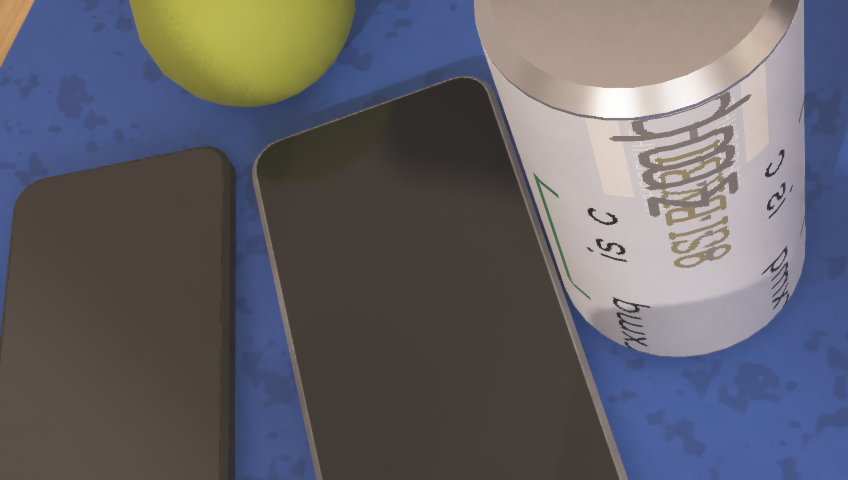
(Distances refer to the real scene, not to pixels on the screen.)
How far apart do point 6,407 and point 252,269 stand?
0.266ft

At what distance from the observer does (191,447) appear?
1.221 ft

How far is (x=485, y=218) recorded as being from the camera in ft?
1.26

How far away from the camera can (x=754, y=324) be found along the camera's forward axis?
348 mm

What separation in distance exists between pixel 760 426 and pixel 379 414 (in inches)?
3.90

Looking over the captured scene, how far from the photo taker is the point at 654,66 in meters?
0.26

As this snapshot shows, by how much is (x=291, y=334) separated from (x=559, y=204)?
108mm

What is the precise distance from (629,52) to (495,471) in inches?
5.15

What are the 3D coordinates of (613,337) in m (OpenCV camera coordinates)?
(0.050, 0.026, 0.358)

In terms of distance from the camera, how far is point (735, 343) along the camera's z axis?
352 millimetres

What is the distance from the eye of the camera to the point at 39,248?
0.42 m

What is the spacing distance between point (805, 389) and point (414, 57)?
6.36 inches

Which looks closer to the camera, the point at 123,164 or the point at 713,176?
the point at 713,176

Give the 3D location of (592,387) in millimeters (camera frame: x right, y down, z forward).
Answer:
(44, 38, 353)

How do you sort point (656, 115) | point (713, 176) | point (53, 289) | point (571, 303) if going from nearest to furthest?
point (656, 115) → point (713, 176) → point (571, 303) → point (53, 289)

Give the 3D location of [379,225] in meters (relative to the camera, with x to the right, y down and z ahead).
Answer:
(-0.013, -0.004, 0.392)

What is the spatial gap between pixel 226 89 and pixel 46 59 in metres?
0.10

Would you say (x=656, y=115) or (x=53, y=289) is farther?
(x=53, y=289)

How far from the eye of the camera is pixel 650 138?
0.26 m

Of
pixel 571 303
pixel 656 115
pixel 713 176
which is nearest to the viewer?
pixel 656 115

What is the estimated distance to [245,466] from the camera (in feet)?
1.23

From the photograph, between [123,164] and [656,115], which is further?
[123,164]

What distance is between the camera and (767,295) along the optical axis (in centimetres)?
33.9
